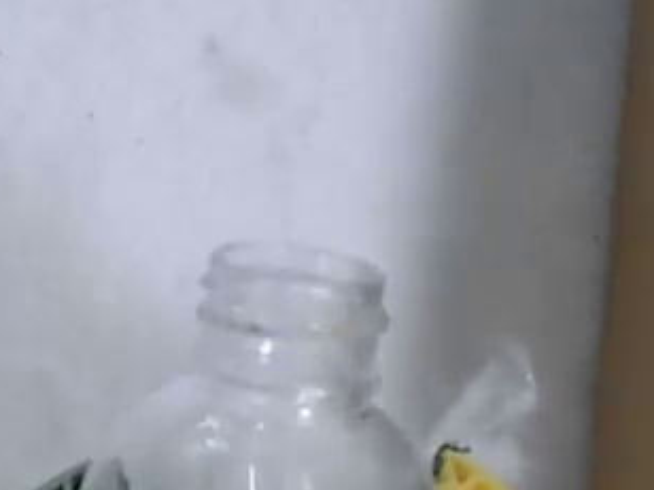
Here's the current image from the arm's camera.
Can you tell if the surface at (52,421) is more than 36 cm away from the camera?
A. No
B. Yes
A
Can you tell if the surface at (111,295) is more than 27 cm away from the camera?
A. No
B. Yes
A
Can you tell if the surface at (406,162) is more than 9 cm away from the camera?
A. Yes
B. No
A
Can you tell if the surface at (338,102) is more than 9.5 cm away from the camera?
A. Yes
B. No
A
